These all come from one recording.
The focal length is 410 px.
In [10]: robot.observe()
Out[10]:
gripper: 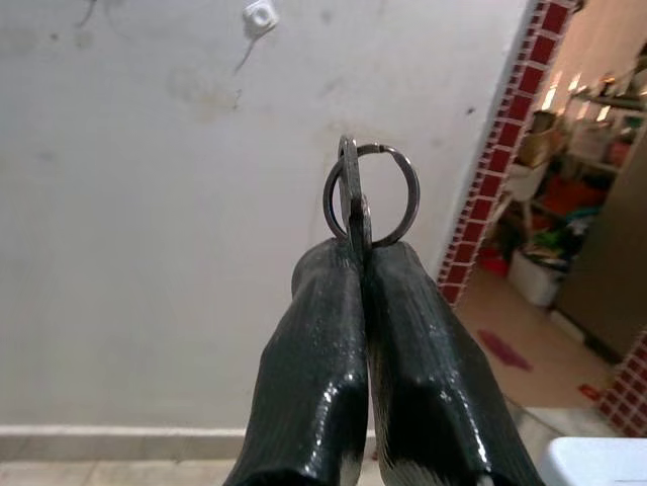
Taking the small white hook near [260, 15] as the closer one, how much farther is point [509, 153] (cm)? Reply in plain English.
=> The additional distance from the camera to point [509, 153], beyond the small white hook near [260, 15], is 14.3 cm.
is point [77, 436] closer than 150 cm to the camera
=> yes
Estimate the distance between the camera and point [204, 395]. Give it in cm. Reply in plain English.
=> Seen from the camera, point [204, 395] lies at a depth of 89.3 cm.
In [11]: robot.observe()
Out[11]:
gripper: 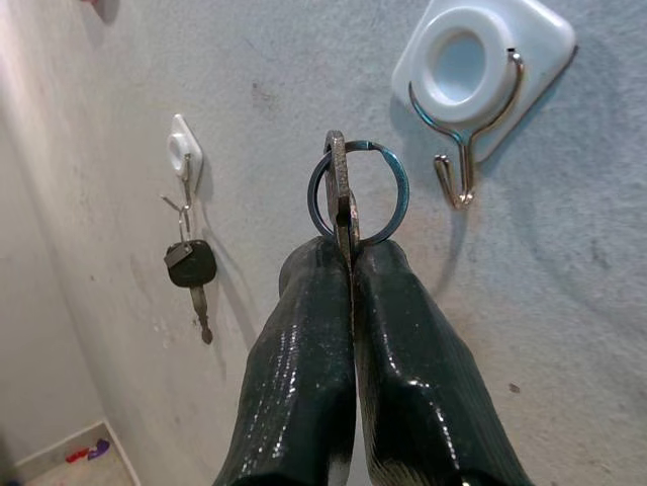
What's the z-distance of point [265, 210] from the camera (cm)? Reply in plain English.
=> The camera's distance to point [265, 210] comes out to 22.5 cm.
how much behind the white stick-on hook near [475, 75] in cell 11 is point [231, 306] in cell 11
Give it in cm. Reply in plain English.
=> The range offset of point [231, 306] in cell 11 beyond the white stick-on hook near [475, 75] in cell 11 is 18.7 cm.
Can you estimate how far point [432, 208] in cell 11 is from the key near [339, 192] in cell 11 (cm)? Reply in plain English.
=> The distance separating the key near [339, 192] in cell 11 and point [432, 208] in cell 11 is roughly 5.2 cm.
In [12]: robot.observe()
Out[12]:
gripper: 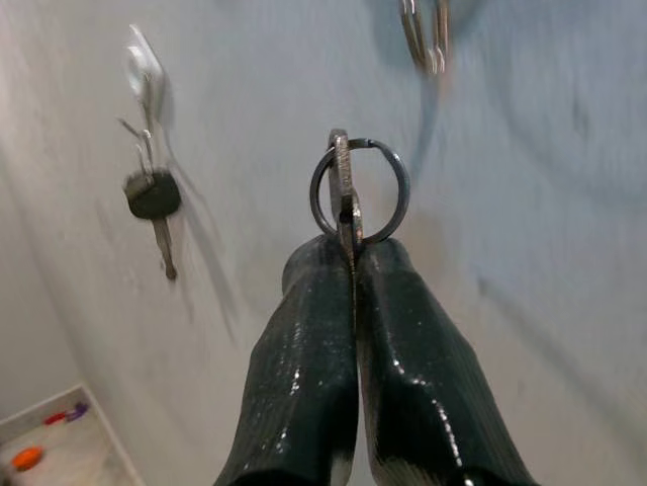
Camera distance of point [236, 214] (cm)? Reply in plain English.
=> Point [236, 214] lies at roughly 22.8 cm from the camera.
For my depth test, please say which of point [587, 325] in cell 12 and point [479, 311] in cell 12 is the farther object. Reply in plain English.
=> Ranking point [587, 325] in cell 12 and point [479, 311] in cell 12 by depth, the farther comes out as point [479, 311] in cell 12.
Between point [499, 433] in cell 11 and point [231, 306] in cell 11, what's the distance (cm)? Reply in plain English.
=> Straight-line distance, point [499, 433] in cell 11 to point [231, 306] in cell 11: 25.6 cm.
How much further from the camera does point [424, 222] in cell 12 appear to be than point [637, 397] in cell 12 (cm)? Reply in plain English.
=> With point [637, 397] in cell 12 set to zero depth, point [424, 222] in cell 12 sits at 3.1 cm.
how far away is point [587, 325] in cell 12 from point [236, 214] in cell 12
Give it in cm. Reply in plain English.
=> The Euclidean distance from point [236, 214] in cell 12 to point [587, 325] in cell 12 measures 17.4 cm.
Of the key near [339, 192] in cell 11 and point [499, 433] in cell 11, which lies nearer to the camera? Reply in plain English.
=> Of the key near [339, 192] in cell 11 and point [499, 433] in cell 11, the camera is closer to point [499, 433] in cell 11.
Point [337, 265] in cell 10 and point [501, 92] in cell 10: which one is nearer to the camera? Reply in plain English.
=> Measured from the camera, the closer of point [337, 265] in cell 10 and point [501, 92] in cell 10 is point [337, 265] in cell 10.
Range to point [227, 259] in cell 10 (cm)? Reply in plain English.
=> The camera is separated from point [227, 259] in cell 10 by 79.8 cm.
